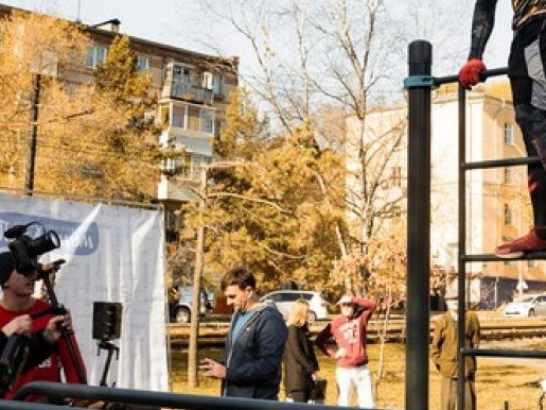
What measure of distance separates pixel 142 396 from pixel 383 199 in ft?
84.3

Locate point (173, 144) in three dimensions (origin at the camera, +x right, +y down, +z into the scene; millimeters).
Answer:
(-4252, -2579, 47061)

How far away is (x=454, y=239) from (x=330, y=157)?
24.9 meters

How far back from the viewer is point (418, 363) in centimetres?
536

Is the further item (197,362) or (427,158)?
(197,362)

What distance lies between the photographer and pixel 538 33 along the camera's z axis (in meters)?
5.28

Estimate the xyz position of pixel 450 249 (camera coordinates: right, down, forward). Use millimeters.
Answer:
(8692, 2162, 52716)

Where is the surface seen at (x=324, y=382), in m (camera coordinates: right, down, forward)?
(0.69, 2.35, 14.38)

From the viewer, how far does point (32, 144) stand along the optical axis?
86.1 ft

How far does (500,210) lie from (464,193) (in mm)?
56737

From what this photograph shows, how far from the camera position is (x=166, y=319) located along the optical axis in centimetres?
1318

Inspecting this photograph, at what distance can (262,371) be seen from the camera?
8295 mm

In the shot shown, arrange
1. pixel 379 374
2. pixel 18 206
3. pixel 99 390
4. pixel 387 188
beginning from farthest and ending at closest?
pixel 387 188, pixel 379 374, pixel 18 206, pixel 99 390

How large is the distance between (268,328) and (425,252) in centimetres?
301

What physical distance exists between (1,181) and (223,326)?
10098 mm

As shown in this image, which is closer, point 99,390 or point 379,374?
point 99,390

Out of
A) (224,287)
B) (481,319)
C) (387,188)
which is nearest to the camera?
(224,287)

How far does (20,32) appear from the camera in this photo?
40428 mm

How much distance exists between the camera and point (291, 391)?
13.4m

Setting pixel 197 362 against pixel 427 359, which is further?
pixel 197 362

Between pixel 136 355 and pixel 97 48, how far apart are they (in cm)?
5442

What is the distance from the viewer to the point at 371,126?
29671 millimetres

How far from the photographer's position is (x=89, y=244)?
508 inches
